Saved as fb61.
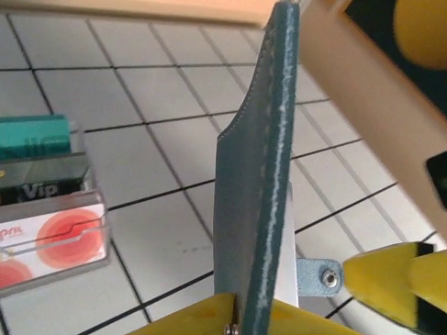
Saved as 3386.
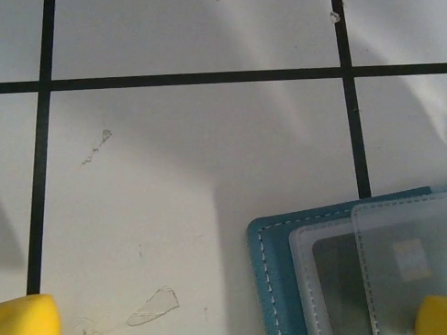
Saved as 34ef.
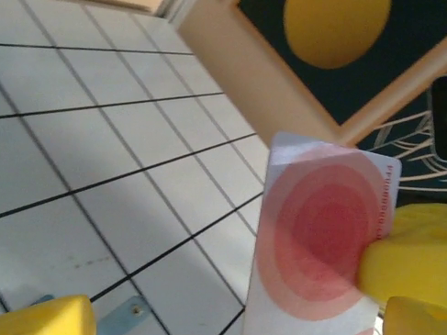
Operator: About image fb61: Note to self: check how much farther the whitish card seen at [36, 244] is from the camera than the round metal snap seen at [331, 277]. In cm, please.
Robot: The difference in camera distance, the whitish card seen at [36, 244] minus the round metal snap seen at [331, 277], is 10.9 cm.
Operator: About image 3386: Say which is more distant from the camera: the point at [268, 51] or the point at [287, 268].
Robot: Looking at the point at [268, 51] and the point at [287, 268], the one further back is the point at [268, 51].
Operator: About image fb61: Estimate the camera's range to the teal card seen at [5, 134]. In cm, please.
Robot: The camera is separated from the teal card seen at [5, 134] by 28.8 cm.
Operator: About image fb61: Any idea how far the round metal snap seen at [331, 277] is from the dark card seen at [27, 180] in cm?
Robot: From the round metal snap seen at [331, 277] to the dark card seen at [27, 180] it is 24.2 cm.
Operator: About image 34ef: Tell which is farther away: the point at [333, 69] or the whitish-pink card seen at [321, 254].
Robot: Of the point at [333, 69] and the whitish-pink card seen at [321, 254], the more distant from the viewpoint is the point at [333, 69].
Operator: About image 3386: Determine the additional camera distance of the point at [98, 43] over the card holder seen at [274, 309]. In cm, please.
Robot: From the camera, the point at [98, 43] is more distant than the card holder seen at [274, 309] by 2.7 cm.
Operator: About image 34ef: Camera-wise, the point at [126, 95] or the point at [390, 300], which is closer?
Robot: The point at [126, 95] and the point at [390, 300] differ in depth, and the closer of them is the point at [390, 300].
